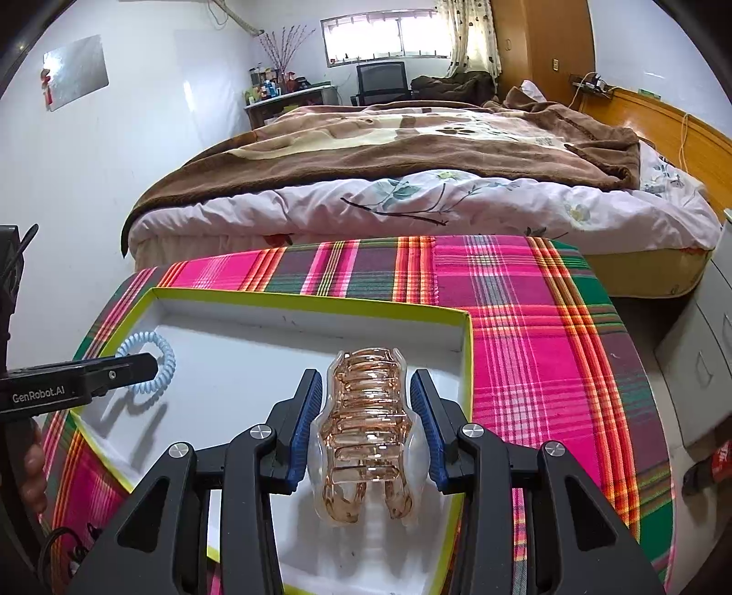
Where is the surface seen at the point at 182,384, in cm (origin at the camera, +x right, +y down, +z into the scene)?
(-13.5, 5.7, 17.2)

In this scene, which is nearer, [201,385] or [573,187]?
[201,385]

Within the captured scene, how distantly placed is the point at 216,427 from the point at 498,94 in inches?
105.63

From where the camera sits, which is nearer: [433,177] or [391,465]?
[391,465]

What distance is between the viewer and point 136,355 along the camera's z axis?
13.6 cm

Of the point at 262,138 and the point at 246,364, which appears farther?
the point at 262,138

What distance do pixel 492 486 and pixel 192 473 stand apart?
0.253 feet

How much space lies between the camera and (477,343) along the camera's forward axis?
0.168m

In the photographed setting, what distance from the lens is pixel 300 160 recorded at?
0.658 metres

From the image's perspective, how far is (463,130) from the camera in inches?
31.75

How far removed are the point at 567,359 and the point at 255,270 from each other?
27.3 cm

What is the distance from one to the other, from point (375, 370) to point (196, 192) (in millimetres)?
694

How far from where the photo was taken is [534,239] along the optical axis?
0.237m

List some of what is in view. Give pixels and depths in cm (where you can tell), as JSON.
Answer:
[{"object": "tray", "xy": [311, 302], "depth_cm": 17.1}, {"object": "brown blanket", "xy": [412, 137], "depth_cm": 68.5}, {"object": "hair tie", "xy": [137, 341]}]

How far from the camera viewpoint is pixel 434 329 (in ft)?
0.511

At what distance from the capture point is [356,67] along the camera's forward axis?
1.852 meters

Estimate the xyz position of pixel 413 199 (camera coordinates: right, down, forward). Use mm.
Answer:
(85, -187, 458)

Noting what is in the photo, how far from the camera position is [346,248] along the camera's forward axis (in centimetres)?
26.0
